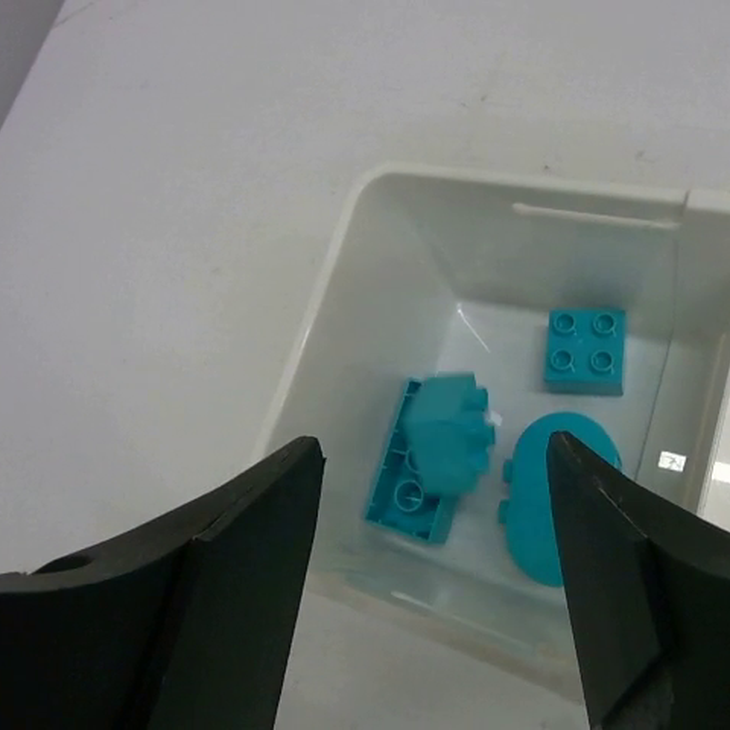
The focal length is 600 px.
[request] Quick check: width of the block at column 584, row 338, in millimetres? No need to be exact.
[reply] about 31 mm
[request] What depth would a depth sensor at the camera report for the small teal brick at column 399, row 505, in millimetres? No need to be exact.
[reply] about 245 mm
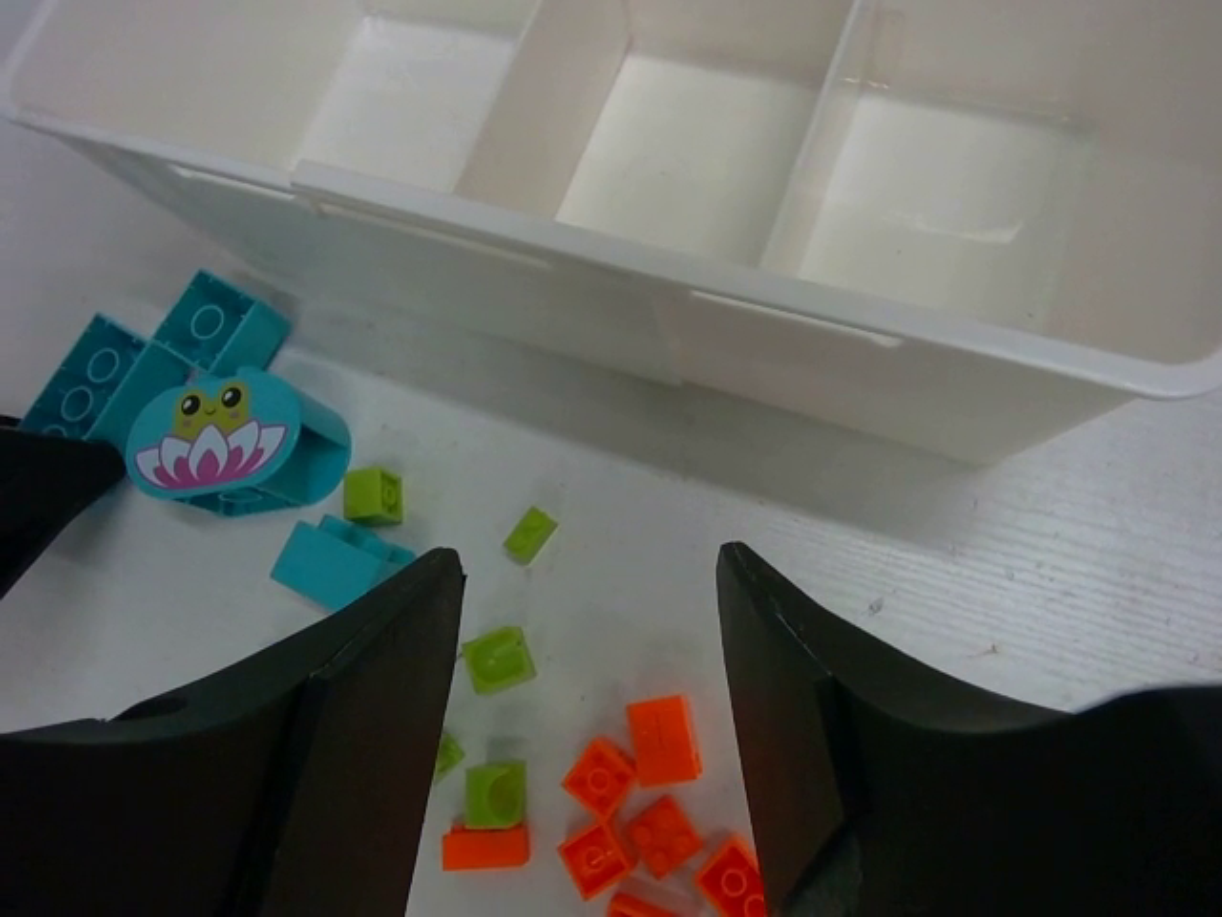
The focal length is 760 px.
[request] Quick check: width of the lime green brick at column 371, row 488, in millimetres? No need to be exact.
[reply] about 18 mm
[request] What depth would a depth sensor at the camera report for the block at column 659, row 725, in millimetres? No need to be exact.
[reply] about 203 mm
